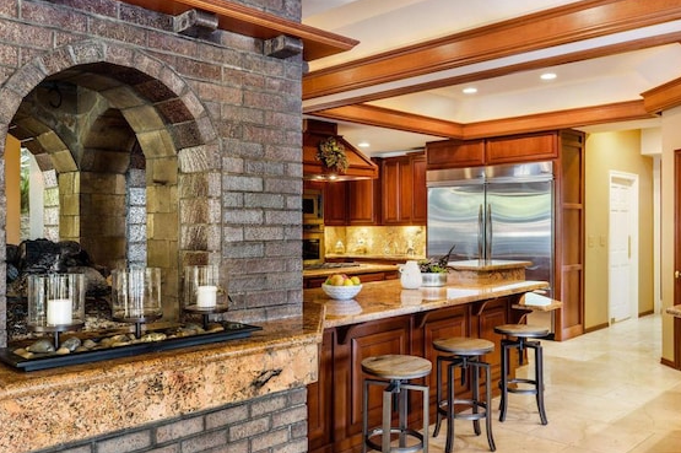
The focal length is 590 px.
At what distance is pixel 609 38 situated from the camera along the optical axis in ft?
11.9

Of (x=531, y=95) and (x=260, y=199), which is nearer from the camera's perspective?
(x=260, y=199)

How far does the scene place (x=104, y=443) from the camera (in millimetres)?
2048

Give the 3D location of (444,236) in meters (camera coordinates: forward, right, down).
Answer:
(7.62, 1.33, 0.13)

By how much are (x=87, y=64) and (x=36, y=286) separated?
2.77 ft

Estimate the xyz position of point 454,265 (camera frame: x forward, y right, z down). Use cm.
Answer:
(540, 103, 36)

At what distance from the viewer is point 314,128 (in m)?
6.70

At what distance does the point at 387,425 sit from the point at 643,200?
290 inches

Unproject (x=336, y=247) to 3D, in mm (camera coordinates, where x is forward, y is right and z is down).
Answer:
(9428, -60, 332)

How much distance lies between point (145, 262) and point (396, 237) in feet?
19.7

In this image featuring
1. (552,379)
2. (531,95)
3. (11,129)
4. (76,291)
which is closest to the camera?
(76,291)

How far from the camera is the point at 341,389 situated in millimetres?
3529

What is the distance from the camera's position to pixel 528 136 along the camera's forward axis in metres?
6.94

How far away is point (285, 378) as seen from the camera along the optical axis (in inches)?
91.3

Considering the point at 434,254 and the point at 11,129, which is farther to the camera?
the point at 434,254

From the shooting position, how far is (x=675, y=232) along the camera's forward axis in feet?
18.6

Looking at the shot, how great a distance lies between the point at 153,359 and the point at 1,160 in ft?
2.74

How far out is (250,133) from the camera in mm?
2688

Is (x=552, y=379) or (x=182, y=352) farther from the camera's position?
(x=552, y=379)

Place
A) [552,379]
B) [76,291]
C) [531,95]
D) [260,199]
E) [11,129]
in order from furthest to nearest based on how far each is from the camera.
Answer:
[531,95], [552,379], [11,129], [260,199], [76,291]

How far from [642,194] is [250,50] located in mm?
7802

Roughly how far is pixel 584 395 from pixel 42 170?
4321mm

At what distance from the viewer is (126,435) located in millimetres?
2104
